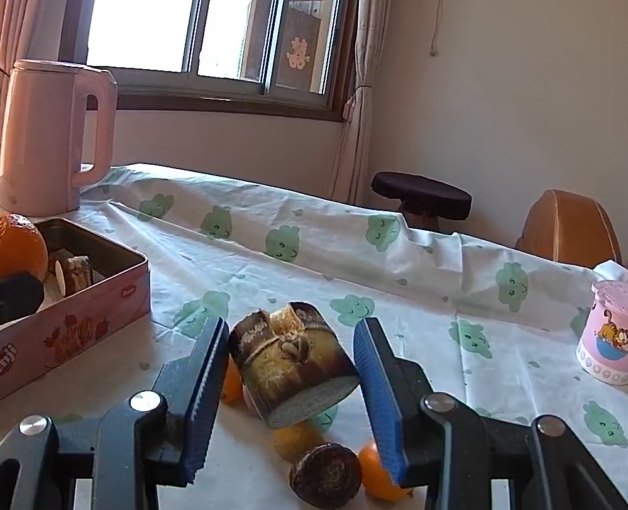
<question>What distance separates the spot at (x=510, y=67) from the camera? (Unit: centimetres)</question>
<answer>200.9 centimetres or so.</answer>
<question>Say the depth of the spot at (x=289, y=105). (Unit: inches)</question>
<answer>75.9 inches or so.</answer>
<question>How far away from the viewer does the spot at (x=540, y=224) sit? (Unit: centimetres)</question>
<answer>I'd say 145.1 centimetres.</answer>
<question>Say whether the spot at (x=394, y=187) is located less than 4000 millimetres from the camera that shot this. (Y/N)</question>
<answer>Y</answer>
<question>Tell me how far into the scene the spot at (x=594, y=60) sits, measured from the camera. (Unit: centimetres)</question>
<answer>Roughly 168.5 centimetres.</answer>
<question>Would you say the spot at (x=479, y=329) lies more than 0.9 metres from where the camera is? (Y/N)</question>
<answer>N</answer>
